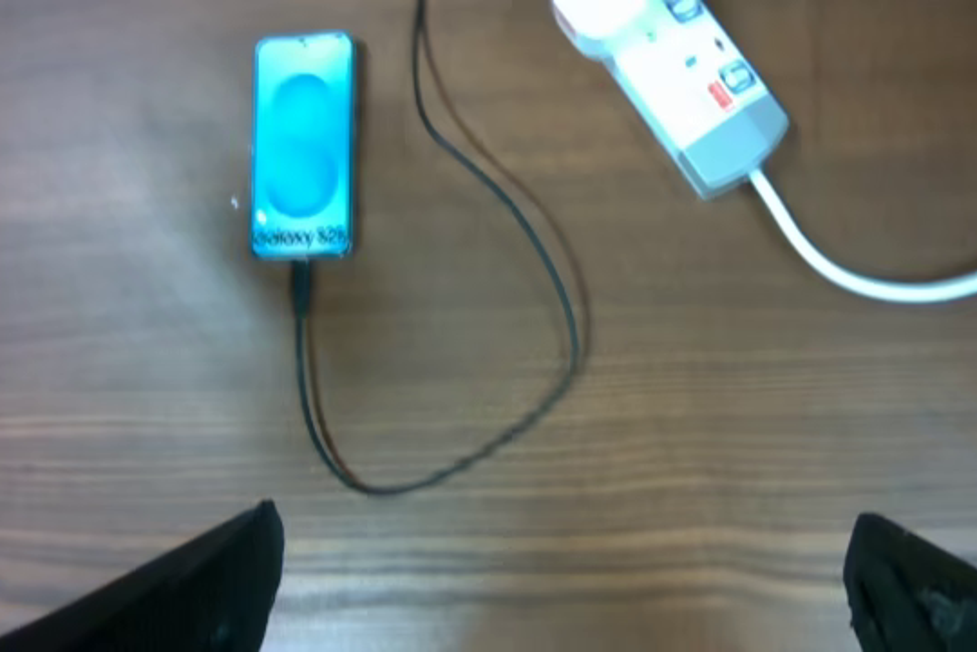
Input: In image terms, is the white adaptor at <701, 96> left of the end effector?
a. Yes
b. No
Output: b
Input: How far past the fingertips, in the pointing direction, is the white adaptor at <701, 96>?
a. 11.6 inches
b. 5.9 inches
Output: a
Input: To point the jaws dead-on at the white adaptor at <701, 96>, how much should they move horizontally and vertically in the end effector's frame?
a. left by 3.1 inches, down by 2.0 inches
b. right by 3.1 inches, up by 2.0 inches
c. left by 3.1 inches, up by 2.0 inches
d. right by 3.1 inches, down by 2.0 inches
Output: b
